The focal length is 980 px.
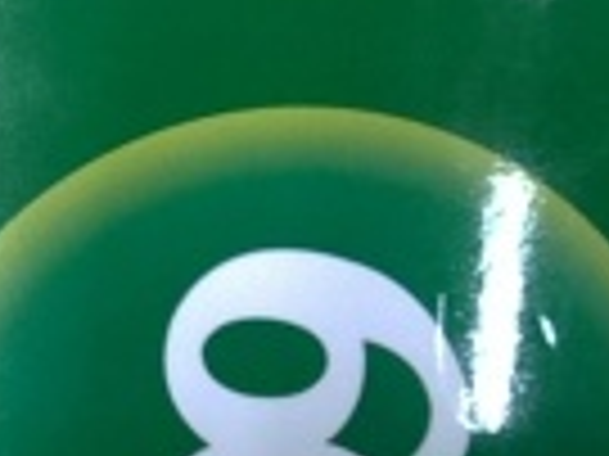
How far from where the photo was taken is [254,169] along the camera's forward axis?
0.069 m

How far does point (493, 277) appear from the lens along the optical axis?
0.072m

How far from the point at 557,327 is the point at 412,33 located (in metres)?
0.023

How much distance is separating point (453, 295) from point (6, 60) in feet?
0.117

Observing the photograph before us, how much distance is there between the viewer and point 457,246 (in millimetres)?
72

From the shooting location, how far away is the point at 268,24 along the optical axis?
69 millimetres

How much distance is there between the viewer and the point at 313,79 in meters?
0.070

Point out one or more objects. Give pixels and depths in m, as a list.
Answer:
- box [313, 349]: 0.070 m

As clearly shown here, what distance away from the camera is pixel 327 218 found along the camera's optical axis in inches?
2.76

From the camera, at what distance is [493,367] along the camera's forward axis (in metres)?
0.072

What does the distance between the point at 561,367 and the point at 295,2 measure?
0.105 ft

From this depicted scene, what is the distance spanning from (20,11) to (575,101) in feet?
0.131

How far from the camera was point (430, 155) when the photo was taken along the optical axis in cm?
7.1

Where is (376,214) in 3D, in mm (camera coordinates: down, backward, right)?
(-1, -71, 5)

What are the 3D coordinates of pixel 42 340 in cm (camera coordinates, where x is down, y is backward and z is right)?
(0.8, -6.7, -1.8)
